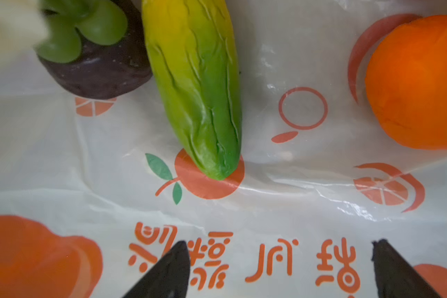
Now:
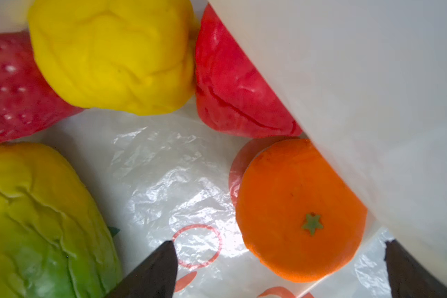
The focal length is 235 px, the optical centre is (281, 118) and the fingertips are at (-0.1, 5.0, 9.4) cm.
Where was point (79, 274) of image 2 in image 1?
[231, 78]
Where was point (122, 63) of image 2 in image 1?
out of view
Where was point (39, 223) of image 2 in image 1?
[215, 16]
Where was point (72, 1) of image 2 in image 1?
out of view
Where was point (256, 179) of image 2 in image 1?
[413, 34]
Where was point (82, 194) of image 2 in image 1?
[231, 18]
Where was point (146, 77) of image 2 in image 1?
out of view
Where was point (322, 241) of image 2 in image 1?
out of view
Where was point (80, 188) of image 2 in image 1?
[230, 13]
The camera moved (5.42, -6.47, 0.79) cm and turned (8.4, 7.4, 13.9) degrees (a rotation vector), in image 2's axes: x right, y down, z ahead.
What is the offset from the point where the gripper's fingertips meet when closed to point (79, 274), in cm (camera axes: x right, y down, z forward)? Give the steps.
Match in image 1: (231, 78)
Lens distortion: small
Corrected for the turn = (231, 78) rotated by (-8.4, -7.4, -13.9) degrees = (195, 129)
Shift in y = 129 − 274 = -145 px
Pixels from centre = 129 − 118 = 11 px
Depth = (focal length × move down − pixels from centre × move ahead) / shift = (235 × (-6.47) − 11 × 0.79) / (-145) = (-1520.45 − 8.69) / (-145) = -1529.14 / (-145) = 10.5 cm
Right of the camera ≈ -9.0 cm
Down from the camera ≈ 6.5 cm
Offset = (right, down, depth) − fingertips = (-9.0, 6.5, 10.5) − (-0.1, 5.0, 9.4) = (-8.9, 1.5, 1.1) cm
If I closed now, would that point be between the fingertips? no
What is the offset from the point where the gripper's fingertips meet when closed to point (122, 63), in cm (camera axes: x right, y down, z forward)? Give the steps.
Match in image 1: out of view, so can't triangulate
Depth ≈ 9.3 cm
Right of the camera ≈ -6.3 cm
Down from the camera ≈ -2.0 cm
Offset = (right, down, depth) − fingertips = (-6.3, -2.0, 9.3) − (-0.1, 5.0, 9.4) = (-6.2, -7.0, -0.1) cm
If I closed now, would that point be between the fingertips? no
